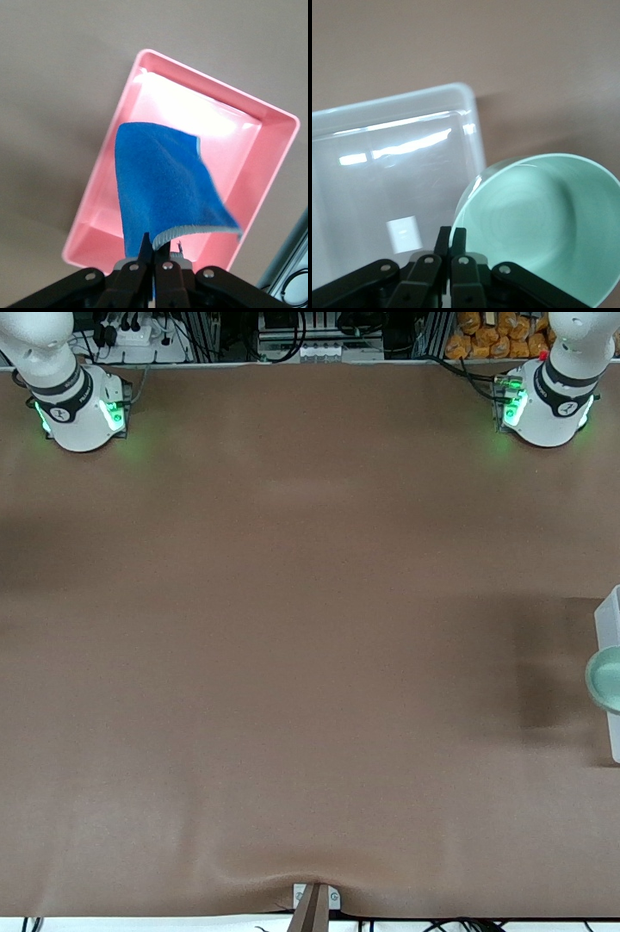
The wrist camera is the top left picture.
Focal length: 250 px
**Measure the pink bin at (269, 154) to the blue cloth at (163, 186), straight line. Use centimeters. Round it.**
27 cm

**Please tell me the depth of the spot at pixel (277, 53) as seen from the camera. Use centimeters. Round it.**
41 cm

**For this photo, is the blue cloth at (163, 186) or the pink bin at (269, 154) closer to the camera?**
the blue cloth

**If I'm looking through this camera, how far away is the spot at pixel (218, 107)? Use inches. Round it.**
17 in

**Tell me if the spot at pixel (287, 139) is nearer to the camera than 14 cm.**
no

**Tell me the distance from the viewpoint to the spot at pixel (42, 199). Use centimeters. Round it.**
46 cm

